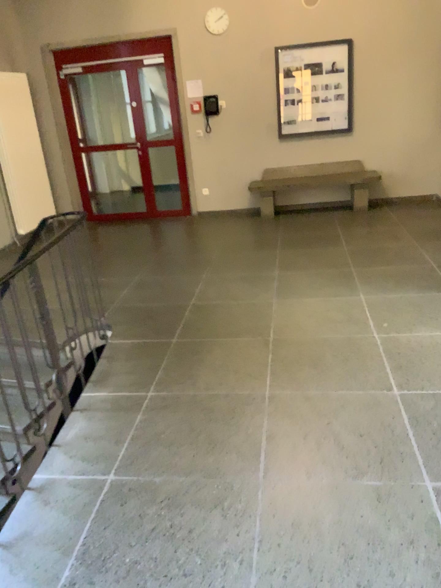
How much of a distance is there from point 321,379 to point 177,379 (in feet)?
2.84

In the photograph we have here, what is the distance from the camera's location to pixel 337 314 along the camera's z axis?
362 centimetres

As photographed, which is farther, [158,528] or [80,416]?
[80,416]

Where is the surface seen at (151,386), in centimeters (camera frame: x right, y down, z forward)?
(-41, 59, 295)

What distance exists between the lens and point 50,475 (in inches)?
90.1

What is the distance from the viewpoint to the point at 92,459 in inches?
93.2

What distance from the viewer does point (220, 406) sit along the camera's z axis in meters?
2.68

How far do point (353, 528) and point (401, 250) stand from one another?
348 centimetres

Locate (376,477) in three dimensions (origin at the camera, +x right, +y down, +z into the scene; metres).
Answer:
(0.66, 0.80, 2.08)

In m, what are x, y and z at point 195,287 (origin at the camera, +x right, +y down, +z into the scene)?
(-0.22, 0.00, 4.48)

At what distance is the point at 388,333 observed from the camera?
3.28m

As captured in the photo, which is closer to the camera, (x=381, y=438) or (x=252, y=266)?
(x=381, y=438)

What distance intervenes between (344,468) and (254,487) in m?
0.40

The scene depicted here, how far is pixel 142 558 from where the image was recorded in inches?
71.9

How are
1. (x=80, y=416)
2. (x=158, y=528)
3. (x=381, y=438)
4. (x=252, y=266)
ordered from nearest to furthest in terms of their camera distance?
(x=158, y=528) < (x=381, y=438) < (x=80, y=416) < (x=252, y=266)

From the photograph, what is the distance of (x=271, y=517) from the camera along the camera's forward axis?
6.37ft

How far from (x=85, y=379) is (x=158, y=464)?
95 cm

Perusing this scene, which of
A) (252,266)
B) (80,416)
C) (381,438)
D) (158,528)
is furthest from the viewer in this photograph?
(252,266)

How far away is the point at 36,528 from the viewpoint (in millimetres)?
2010

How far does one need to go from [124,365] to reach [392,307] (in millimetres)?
1988

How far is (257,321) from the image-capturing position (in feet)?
12.0

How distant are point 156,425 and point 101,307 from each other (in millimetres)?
1168
